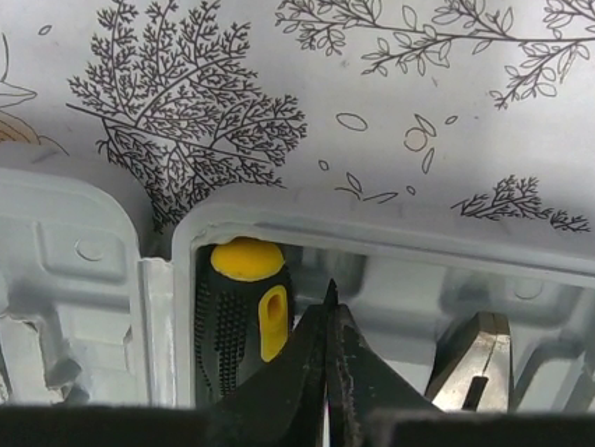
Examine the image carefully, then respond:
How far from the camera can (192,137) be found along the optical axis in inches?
5.64

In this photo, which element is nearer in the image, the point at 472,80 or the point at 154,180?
the point at 472,80

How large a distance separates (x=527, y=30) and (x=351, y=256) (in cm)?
6.8

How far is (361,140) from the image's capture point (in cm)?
13.8

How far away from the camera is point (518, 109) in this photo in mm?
128

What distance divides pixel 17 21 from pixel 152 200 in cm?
5.3

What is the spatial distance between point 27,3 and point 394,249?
0.103 meters

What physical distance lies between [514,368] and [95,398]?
13.6 centimetres

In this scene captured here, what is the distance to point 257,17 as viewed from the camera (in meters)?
0.127

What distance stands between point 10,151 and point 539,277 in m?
0.135

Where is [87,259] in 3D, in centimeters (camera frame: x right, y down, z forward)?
(-6.0, 1.0, 15.9)

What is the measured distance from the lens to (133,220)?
0.139 metres

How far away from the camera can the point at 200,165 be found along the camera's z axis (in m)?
0.147

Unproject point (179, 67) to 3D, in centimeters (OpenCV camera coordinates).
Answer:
(-2.8, -3.7, 13.5)

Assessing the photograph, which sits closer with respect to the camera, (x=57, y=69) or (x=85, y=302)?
(x=57, y=69)

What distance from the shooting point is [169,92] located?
0.454 ft

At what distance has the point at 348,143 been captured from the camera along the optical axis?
13.8 centimetres

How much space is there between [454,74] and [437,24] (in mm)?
12

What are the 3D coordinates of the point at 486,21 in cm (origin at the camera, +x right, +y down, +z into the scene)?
(4.2, -4.5, 12.0)

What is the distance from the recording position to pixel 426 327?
0.148 meters
